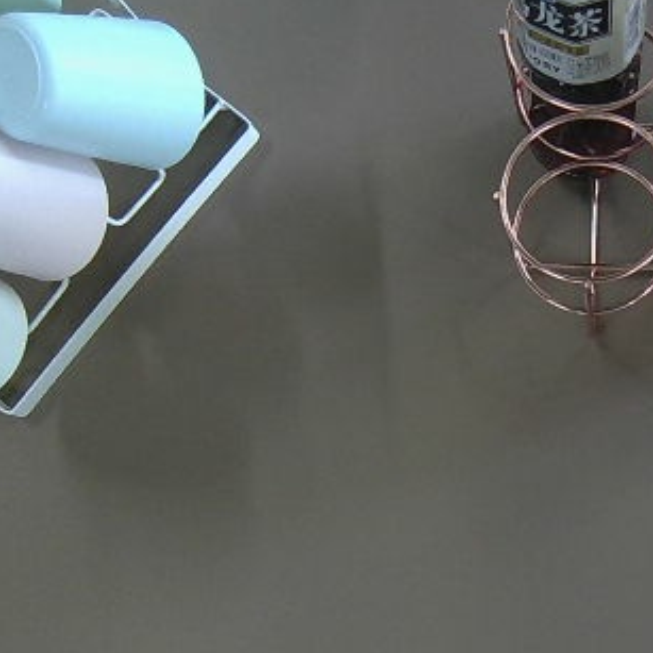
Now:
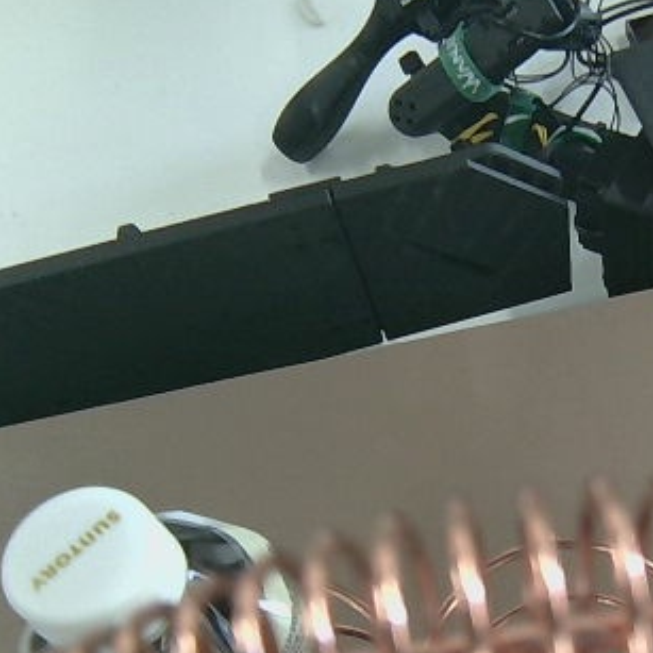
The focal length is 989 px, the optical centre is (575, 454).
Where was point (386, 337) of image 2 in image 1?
out of view
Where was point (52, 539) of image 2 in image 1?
out of view
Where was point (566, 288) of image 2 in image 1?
out of view
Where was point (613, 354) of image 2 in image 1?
out of view
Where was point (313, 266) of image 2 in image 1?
out of view
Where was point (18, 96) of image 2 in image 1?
out of view
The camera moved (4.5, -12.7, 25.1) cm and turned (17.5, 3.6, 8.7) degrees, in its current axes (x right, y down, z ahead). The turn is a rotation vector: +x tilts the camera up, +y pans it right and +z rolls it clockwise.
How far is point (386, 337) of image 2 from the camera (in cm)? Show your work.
In image 1: out of view, so can't triangulate
Estimated depth ≈ 52.4 cm
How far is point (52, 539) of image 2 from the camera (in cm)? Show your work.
In image 1: out of view, so can't triangulate
Estimated depth ≈ 19.4 cm
